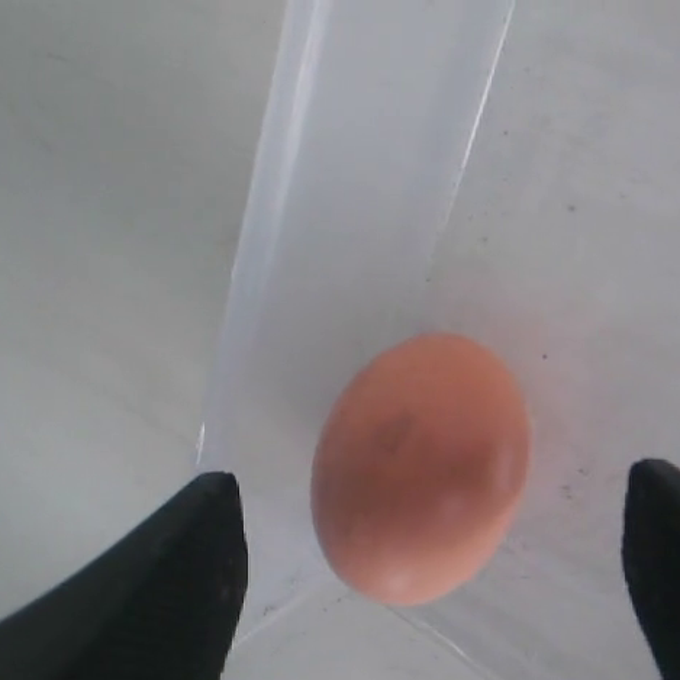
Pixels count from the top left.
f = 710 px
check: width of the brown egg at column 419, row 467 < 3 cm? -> No.
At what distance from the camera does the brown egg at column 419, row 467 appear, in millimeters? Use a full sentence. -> Seen from the camera, the brown egg at column 419, row 467 lies at a depth of 130 mm.
